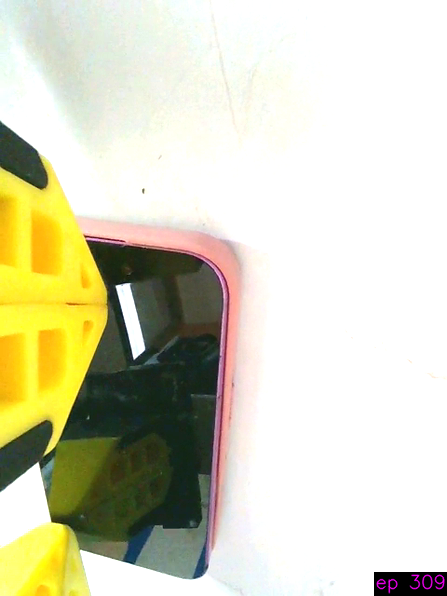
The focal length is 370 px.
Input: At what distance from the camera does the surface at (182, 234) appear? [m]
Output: 0.100 m.
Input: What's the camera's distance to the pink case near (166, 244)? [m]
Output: 0.095 m.
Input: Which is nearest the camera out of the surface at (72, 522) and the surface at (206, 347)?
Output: The surface at (206, 347).
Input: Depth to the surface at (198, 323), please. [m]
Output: 0.103 m.
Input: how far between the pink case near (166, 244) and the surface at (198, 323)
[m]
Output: 0.024 m.
